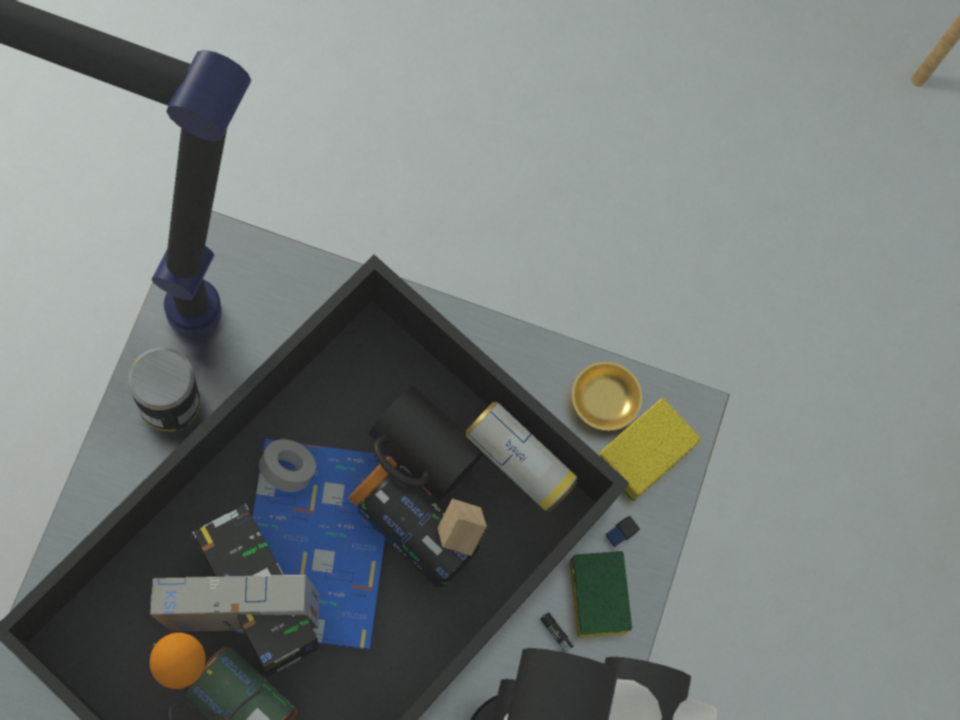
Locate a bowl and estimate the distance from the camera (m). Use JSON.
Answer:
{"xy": [607, 395], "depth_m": 2.001}

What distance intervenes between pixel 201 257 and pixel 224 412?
0.184 m

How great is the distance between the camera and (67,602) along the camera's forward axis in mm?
1868

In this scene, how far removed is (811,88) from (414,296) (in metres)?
1.461

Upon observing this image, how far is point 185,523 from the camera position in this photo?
1910mm

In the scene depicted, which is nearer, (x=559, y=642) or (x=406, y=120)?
(x=559, y=642)

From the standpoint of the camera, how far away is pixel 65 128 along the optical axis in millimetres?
2933

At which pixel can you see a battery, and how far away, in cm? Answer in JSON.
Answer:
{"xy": [557, 632], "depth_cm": 190.1}

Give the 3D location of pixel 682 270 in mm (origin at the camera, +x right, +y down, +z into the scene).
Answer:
(369, -163, 2961)

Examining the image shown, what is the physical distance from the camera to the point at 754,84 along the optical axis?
3.084 metres

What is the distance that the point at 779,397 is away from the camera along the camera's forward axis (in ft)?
9.538

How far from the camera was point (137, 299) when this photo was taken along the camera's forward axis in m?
2.853

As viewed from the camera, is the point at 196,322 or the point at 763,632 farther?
the point at 763,632

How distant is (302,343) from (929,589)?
1.435 m

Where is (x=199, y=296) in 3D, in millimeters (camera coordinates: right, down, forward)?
(-327, -74, 1892)

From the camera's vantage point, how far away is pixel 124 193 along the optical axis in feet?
9.538

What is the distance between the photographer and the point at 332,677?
73.80 inches

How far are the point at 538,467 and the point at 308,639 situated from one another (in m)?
0.321

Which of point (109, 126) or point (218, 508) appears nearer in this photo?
point (218, 508)
